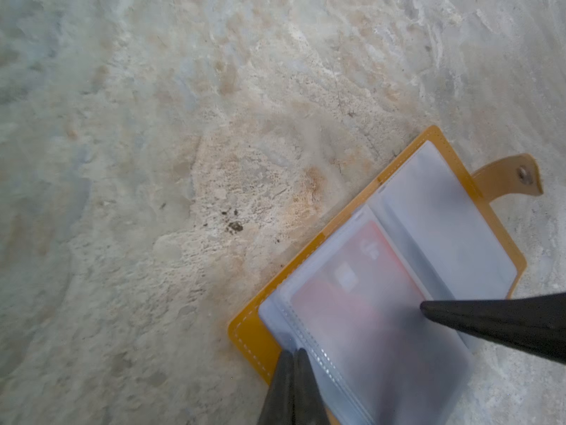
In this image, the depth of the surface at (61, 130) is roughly 95 millimeters.
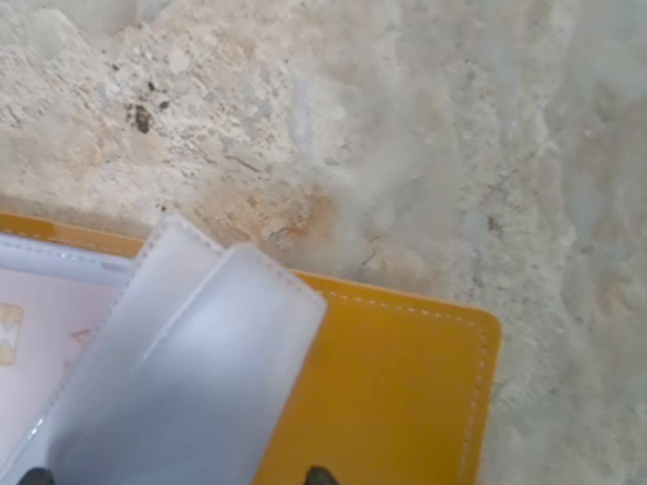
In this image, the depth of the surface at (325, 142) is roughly 122 millimeters.
